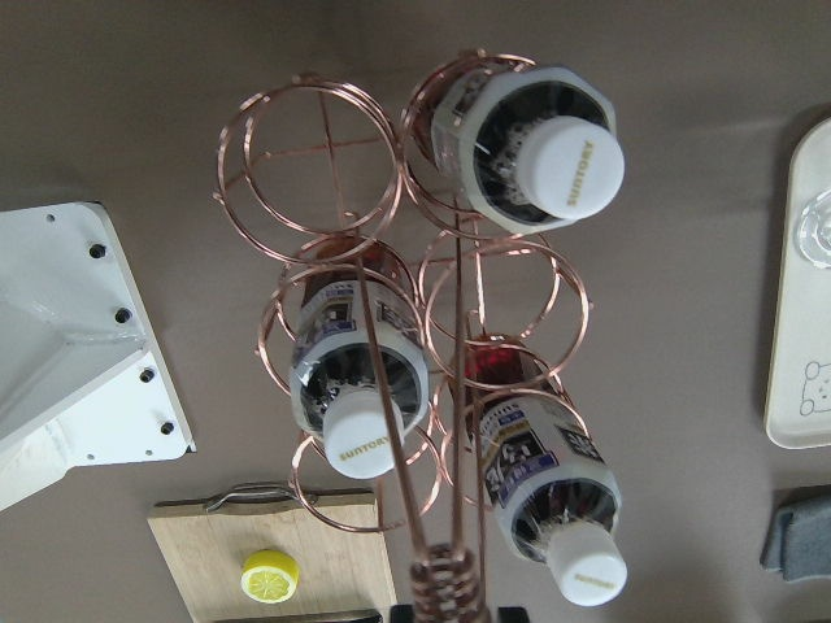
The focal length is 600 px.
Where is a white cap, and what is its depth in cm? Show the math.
Pixel: (569, 158)
Endpoints: (523, 144), (617, 191)
Size in the image = sqrt((617 - 523)^2 + (191 - 144)^2) = 105 px
True size: about 3.8 cm
Depth = focal length * true size / size in the image = 600 * 3.8 / 105 = 21.7 cm
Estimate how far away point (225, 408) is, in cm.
57.2
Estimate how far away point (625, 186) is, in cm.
46.2
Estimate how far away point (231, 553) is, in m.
0.640
